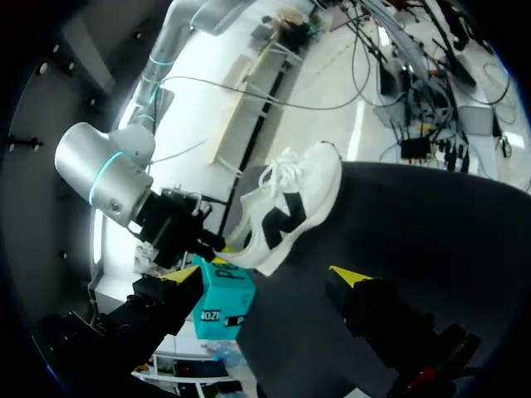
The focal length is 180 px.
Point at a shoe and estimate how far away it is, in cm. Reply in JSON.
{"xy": [294, 196], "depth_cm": 28.0}
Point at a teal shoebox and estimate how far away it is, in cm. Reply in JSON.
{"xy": [220, 313], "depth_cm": 48.1}
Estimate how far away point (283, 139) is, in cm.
239.2
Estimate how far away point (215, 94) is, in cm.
277.2
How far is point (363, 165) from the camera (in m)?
0.322
